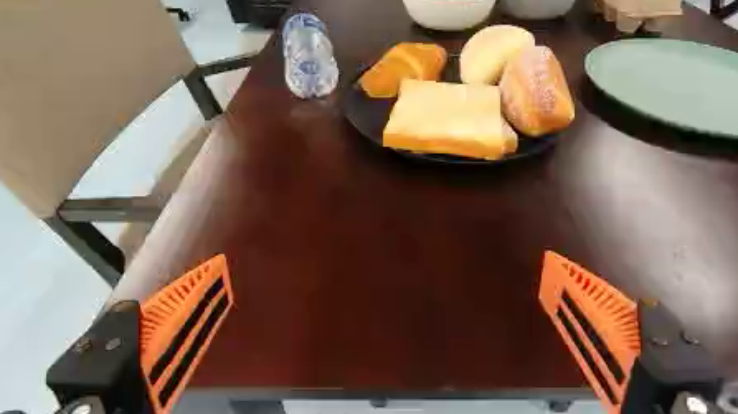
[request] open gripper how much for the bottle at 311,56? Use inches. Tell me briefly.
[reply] The width of the bottle at 311,56 is 2.3 inches.
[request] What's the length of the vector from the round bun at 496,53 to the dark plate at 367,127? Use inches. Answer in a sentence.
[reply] distance from the round bun at 496,53 to the dark plate at 367,127 is roughly 7.3 inches
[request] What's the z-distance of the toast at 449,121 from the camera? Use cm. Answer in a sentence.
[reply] From the viewpoint of this photo, the toast at 449,121 is 37.7 centimeters away.
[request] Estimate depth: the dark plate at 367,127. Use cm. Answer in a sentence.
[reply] The dark plate at 367,127 lies at roughly 41.9 centimeters from the camera.
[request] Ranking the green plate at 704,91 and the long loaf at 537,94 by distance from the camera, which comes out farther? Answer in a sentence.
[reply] Of the two, the green plate at 704,91 and the long loaf at 537,94, the farther is the green plate.
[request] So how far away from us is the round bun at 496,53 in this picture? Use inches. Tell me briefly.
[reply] The depth of the round bun at 496,53 is 18.5 inches.
